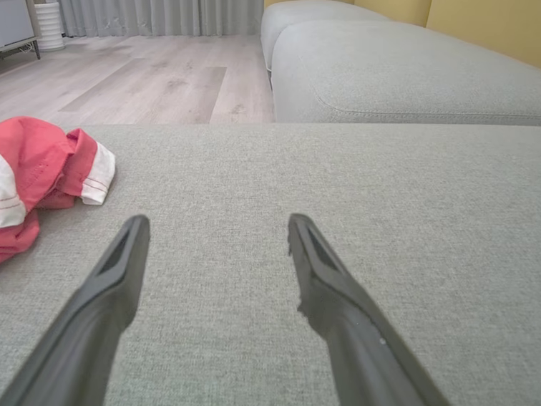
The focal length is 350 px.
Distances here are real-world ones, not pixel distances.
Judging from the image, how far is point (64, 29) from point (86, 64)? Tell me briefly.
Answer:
About 56.9 in apart.
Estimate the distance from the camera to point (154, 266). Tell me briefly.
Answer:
Close to 8.1 in.
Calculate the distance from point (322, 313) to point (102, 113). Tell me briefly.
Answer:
Roughly 64.5 in.
